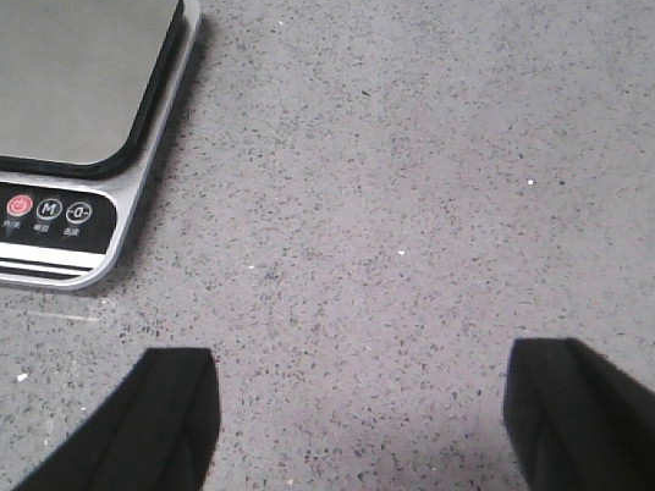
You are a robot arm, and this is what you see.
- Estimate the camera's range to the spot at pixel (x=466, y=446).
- 26.7 centimeters
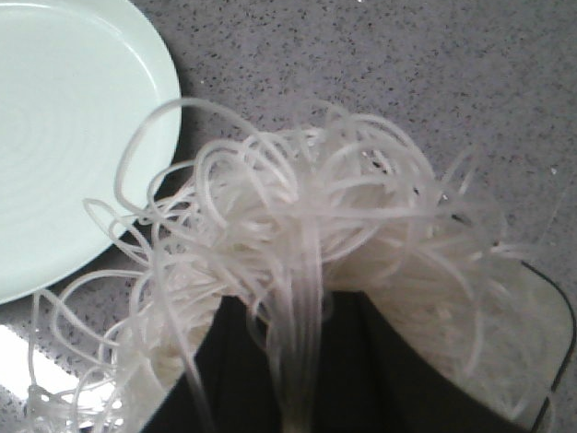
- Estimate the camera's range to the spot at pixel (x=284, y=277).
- 10.5 centimeters
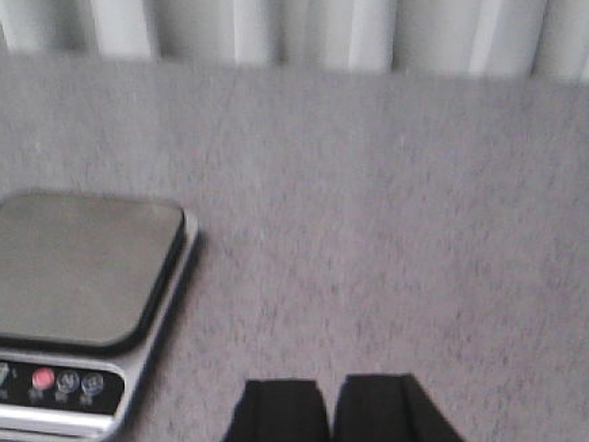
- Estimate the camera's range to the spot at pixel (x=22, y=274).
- 43.8 centimeters
